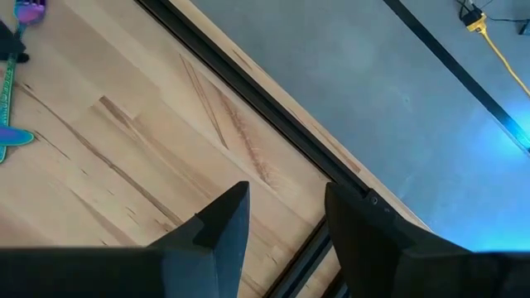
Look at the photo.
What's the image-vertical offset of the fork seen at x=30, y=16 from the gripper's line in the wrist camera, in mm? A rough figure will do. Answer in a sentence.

Move 85 mm up.

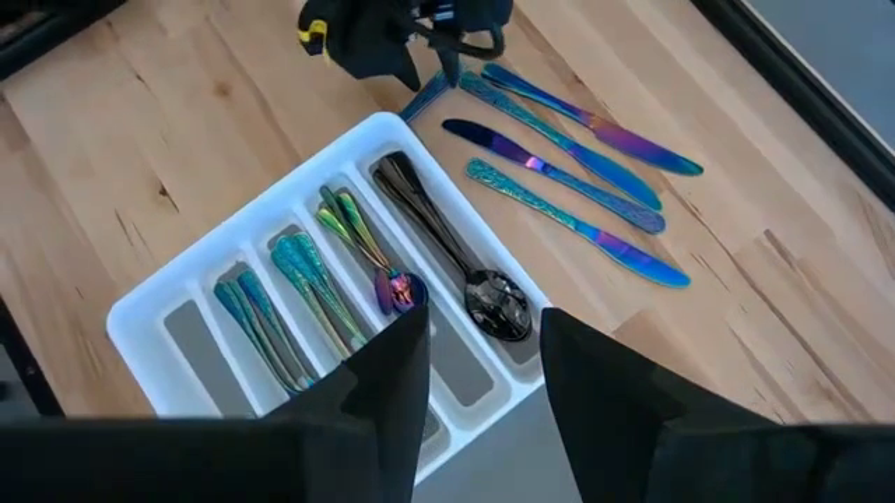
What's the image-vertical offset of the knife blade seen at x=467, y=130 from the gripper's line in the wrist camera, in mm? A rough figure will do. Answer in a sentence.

Move 9 mm up.

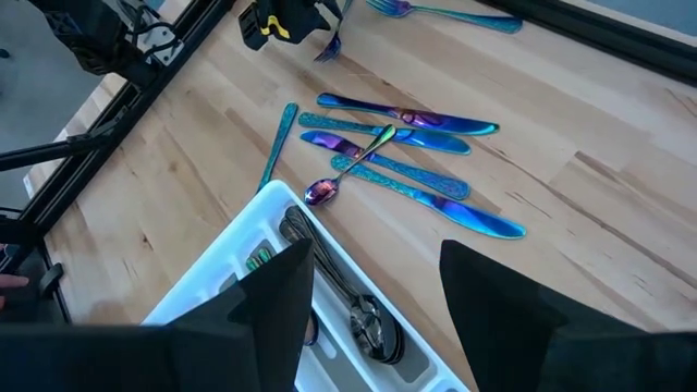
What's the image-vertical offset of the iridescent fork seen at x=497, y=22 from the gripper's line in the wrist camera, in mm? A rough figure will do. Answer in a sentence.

Move 97 mm up.

